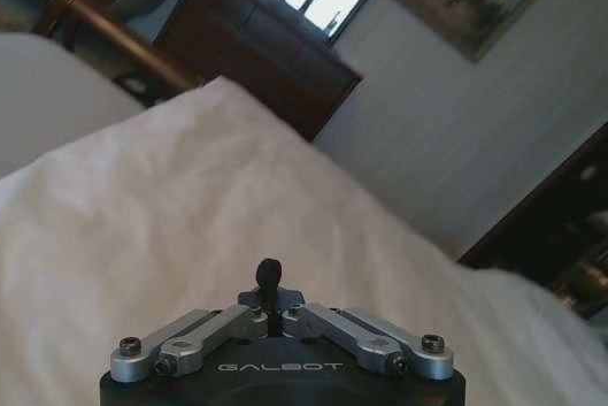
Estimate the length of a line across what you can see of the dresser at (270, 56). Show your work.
Real span ≈ 113.6 cm
Edges: (179, 2), (343, 99)
Apparent span = √((343 - 179)² + (99 - 2)²) = 191 px
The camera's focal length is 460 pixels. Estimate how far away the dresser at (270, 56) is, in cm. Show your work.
Distance from the camera = focal length · real span / apparent span = 460 · 113.6 / 191 = 273.6 cm
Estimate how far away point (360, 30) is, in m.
3.036
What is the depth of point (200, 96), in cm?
109.2
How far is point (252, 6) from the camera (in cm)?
263.3
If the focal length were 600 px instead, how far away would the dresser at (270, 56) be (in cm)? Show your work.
Distance from the camera = focal length · real span / apparent span = 600 · 113.6 / 191 = 356.9 cm
